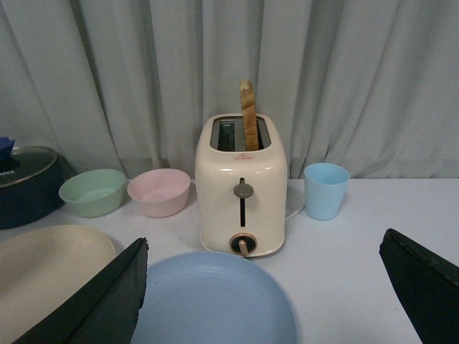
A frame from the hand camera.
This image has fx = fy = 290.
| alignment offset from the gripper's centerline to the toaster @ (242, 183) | right 0.3in / down 4.4in |
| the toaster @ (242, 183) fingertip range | 9.7in |
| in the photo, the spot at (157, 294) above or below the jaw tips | below |
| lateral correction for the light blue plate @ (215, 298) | left 1.1in |
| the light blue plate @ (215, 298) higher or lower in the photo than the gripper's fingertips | lower |
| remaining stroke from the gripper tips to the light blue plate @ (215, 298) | 6.4in |
